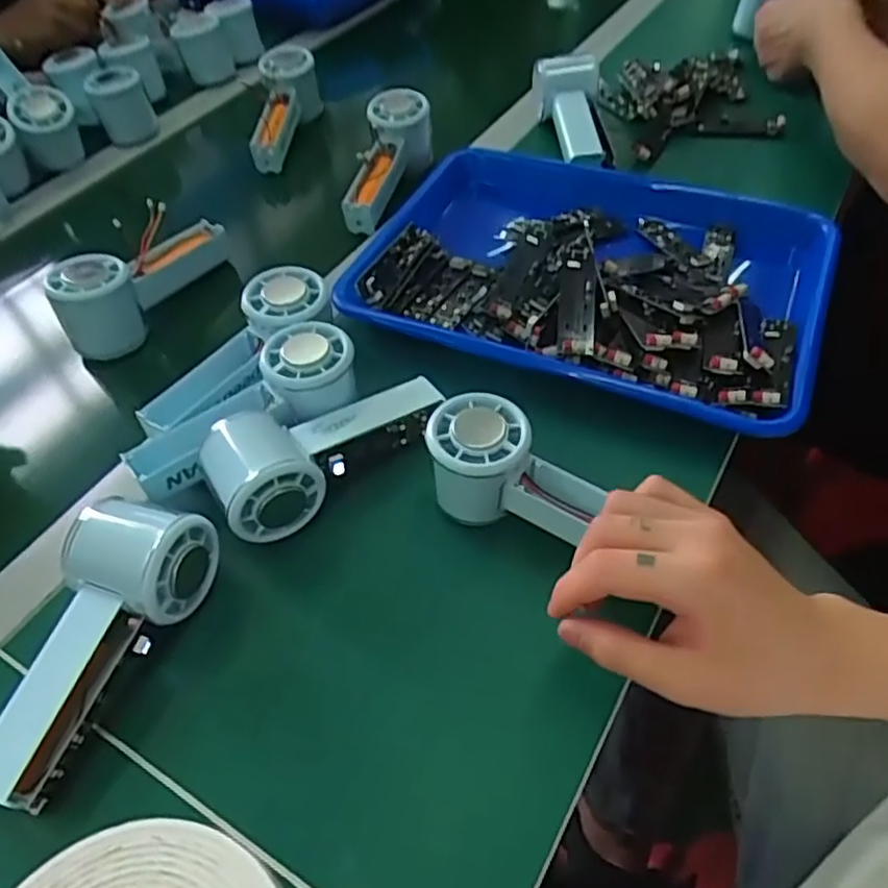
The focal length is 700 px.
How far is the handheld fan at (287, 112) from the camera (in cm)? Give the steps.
Endpoints: (291, 43), (277, 174)
Physical size ≈ 14.0 cm
Apparent size = √((291 - 277)² + (174 - 43)²) = 132 px
Depth = focal length · physical size / apparent size = 700 · 14.0 / 132 = 74.2 cm
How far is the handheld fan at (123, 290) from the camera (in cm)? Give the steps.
Endpoints: (66, 335), (223, 226)
Physical size ≈ 15.1 cm
Apparent size = √((223 - 66)² + (335 - 226)²) = 191 px
Depth = focal length · physical size / apparent size = 700 · 15.1 / 191 = 55.3 cm
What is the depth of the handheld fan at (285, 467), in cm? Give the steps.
Endpoints: (216, 497), (435, 387)
Physical size ≈ 14.8 cm
Apparent size = √((435 - 216)² + (497 - 387)²) = 245 px
Depth = focal length · physical size / apparent size = 700 · 14.8 / 245 = 42.3 cm
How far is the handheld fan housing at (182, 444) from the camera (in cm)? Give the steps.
Endpoints: (125, 463), (353, 343)
Physical size ≈ 15.9 cm
Apparent size = √((353 - 125)² + (463 - 343)²) = 258 px
Depth = focal length · physical size / apparent size = 700 · 15.9 / 258 = 43.1 cm
